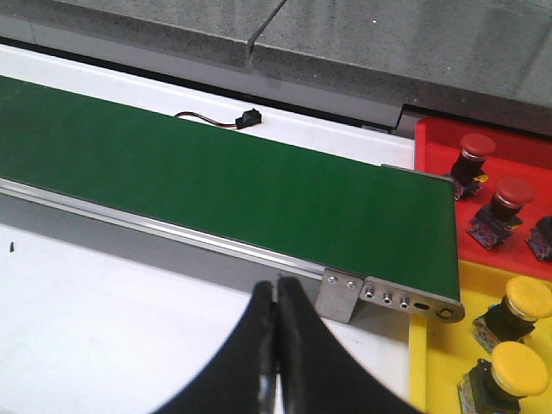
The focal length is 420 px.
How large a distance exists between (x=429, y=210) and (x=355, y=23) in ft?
1.240

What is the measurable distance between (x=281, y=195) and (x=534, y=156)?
38.9cm

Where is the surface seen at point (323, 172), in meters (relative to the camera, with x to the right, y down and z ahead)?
(0.051, -0.025, 0.434)

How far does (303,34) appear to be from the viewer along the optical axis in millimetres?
613

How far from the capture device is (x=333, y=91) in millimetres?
609

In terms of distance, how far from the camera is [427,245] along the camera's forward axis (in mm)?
376

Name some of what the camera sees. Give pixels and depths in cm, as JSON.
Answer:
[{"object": "red tray", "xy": [436, 137], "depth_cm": 60.2}, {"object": "green belt", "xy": [216, 185], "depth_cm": 40.6}]

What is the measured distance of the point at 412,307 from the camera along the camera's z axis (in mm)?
345

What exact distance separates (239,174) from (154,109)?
0.849 ft

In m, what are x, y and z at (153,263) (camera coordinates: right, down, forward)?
(-0.118, 0.065, 0.421)

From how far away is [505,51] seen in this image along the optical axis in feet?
2.086

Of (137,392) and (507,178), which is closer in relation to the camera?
(137,392)

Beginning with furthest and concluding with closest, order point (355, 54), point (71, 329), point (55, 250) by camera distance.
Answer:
1. point (355, 54)
2. point (55, 250)
3. point (71, 329)

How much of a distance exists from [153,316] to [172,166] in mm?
143

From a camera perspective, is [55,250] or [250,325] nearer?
[250,325]

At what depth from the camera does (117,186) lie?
0.393 m

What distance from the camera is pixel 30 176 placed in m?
0.393

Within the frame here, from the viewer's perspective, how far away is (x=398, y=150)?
597mm
